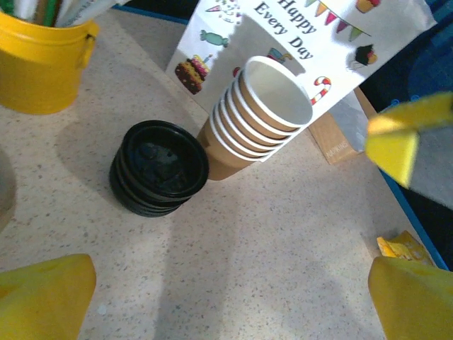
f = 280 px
Please report the left/right offset of the white paper bag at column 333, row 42 from the gripper.
A. left: 11 centimeters B. right: 11 centimeters
B
Operator check: the top cup at column 271, row 91 left or right of TCP?
A. left B. right
B
From the camera, how far is the white paper bag?
A. 22 centimeters B. 30 centimeters
B
Which way is the yellow cup at column 43, row 59 from the gripper, left or right?
A. right B. left
B
